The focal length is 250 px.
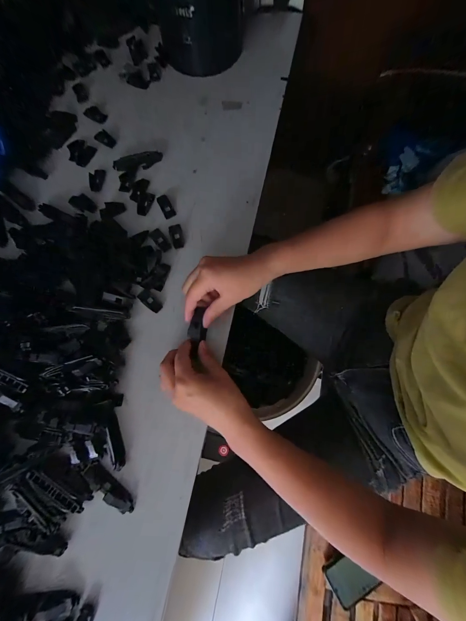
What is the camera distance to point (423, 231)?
0.296m

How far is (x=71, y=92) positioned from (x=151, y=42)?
0.176 meters

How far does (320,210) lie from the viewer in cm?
74.4

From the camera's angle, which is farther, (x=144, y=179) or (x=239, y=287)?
(x=144, y=179)

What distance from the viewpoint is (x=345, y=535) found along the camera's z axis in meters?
0.235

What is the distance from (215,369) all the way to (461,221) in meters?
0.294

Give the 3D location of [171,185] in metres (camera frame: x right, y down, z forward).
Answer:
(-0.101, -0.205, 0.405)

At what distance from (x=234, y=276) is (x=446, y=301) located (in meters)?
0.220

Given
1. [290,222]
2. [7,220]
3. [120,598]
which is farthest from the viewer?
[290,222]

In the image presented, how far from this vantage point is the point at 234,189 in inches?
15.97

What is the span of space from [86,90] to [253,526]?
0.777m

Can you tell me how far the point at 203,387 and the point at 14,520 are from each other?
0.285 metres

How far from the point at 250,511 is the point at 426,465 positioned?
0.819ft

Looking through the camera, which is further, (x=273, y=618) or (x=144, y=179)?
(x=273, y=618)

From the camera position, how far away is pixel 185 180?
40.8 cm

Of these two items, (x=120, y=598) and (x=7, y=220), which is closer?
(x=120, y=598)

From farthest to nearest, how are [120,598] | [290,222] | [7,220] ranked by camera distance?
[290,222] > [7,220] > [120,598]

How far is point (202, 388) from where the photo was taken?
278mm

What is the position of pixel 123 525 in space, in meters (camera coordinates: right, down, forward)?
(-0.135, 0.265, 0.303)

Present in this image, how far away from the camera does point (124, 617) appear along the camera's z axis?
0.292 meters

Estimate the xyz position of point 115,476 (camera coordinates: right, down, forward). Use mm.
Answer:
(-151, 212, 315)

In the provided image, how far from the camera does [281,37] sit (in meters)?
0.518

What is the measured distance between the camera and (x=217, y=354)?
33.8 cm
